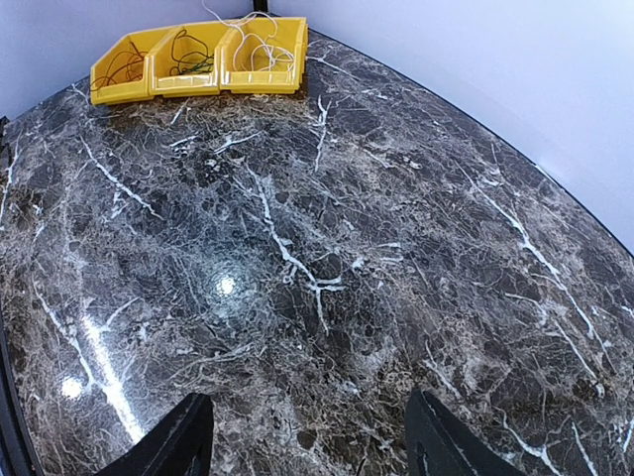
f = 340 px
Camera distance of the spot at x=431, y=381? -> 26.2cm
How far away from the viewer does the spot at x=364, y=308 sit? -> 30.2cm
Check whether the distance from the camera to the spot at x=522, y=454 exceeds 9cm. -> yep
